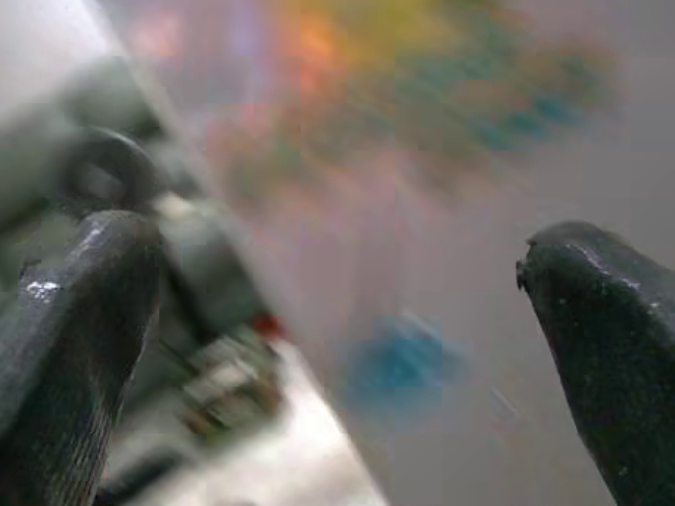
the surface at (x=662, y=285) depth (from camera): 7.6 cm
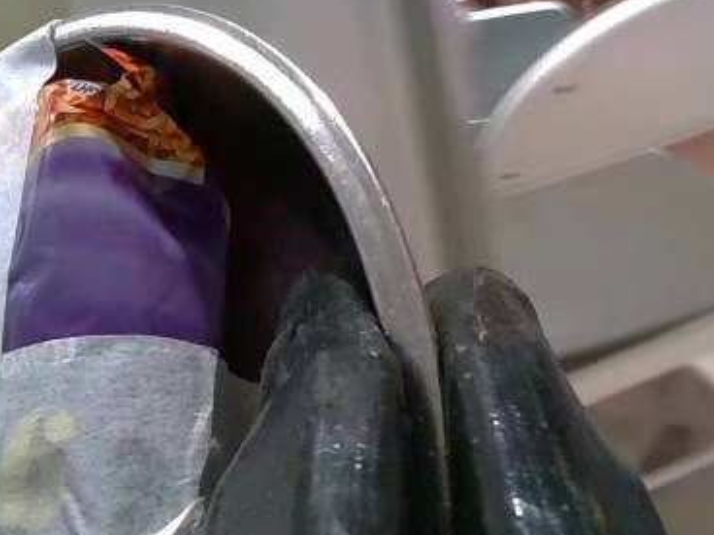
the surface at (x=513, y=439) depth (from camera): 6.3 cm
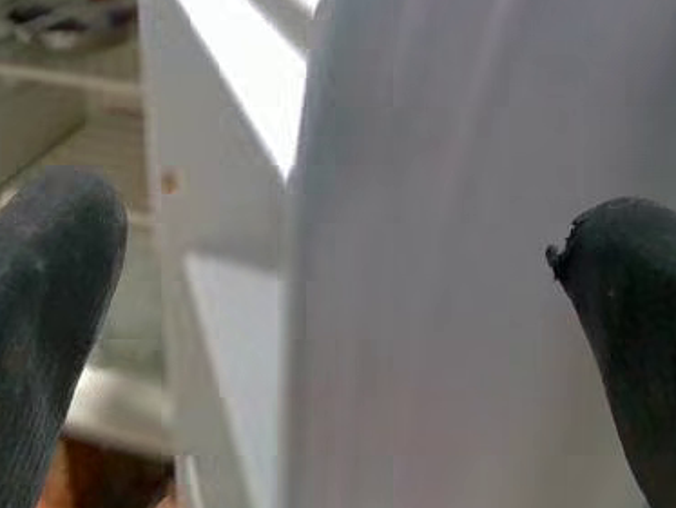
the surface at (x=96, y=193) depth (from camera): 9.3 cm
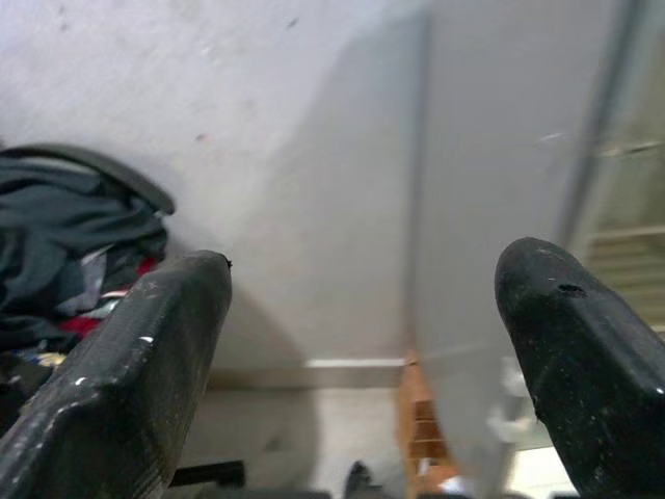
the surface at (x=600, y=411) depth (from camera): 6.3 cm
